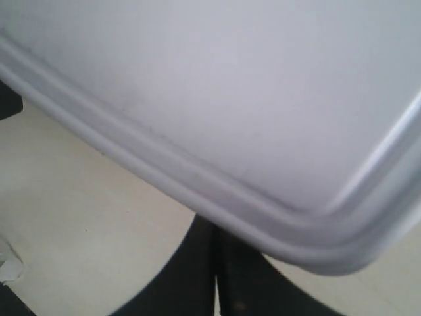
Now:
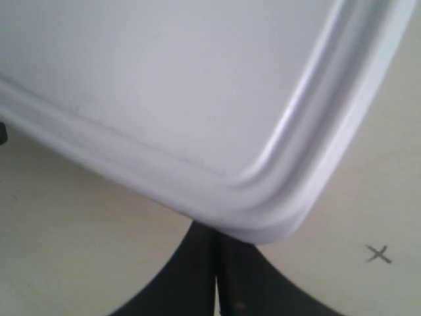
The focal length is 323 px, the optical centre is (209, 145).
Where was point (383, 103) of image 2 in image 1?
out of view
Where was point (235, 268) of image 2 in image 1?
on the gripper
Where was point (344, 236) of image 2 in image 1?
out of view
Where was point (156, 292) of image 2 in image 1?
on the gripper
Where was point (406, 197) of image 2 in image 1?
out of view
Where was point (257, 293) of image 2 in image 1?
on the gripper
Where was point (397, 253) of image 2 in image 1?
out of view
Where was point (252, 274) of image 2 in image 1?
on the gripper
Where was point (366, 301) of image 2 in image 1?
out of view
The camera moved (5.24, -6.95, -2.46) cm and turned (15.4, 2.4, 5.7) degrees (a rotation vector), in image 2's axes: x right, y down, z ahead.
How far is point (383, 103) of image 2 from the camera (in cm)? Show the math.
In image 1: out of view, so can't triangulate
Estimated depth: about 13.3 cm
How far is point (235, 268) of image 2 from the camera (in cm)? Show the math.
In image 1: it moves with the camera, so can't triangulate
Estimated depth: about 7.9 cm
